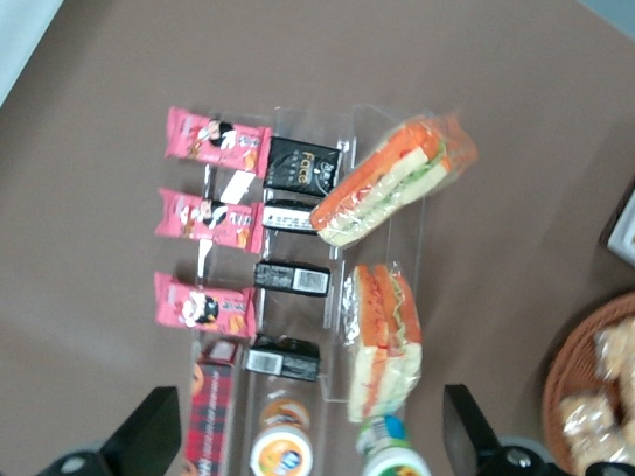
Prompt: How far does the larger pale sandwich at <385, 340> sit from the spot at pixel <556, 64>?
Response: About 46.2 centimetres

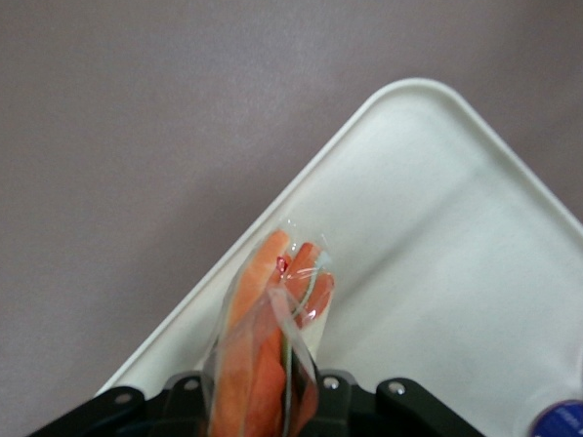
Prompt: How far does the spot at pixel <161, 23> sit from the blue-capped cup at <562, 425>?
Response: About 31.3 centimetres

